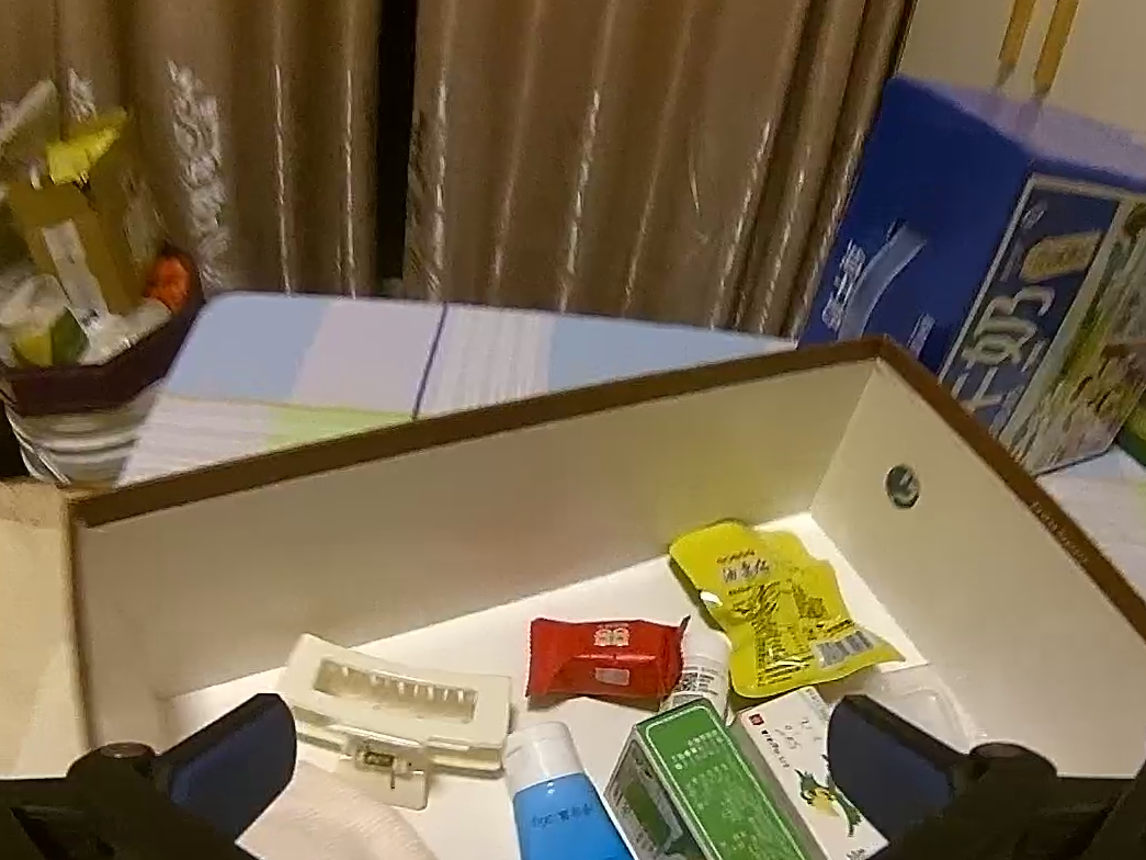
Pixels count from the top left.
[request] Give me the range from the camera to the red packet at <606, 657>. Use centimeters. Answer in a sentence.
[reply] From where the picture was taken, the red packet at <606, 657> is about 31.7 cm away.
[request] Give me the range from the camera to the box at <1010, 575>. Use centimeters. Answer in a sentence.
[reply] From where the picture was taken, the box at <1010, 575> is about 31.2 cm away.
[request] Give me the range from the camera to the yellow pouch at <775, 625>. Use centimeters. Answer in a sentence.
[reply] From where the picture was taken, the yellow pouch at <775, 625> is about 34.9 cm away.
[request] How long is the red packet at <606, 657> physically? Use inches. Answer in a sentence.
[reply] Along its longest axis, the red packet at <606, 657> measures 2.4 in.
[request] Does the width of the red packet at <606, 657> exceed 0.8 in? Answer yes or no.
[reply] Yes.
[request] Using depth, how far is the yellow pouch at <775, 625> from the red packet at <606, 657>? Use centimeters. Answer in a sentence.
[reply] The distance of the yellow pouch at <775, 625> from the red packet at <606, 657> is about 8.3 cm.
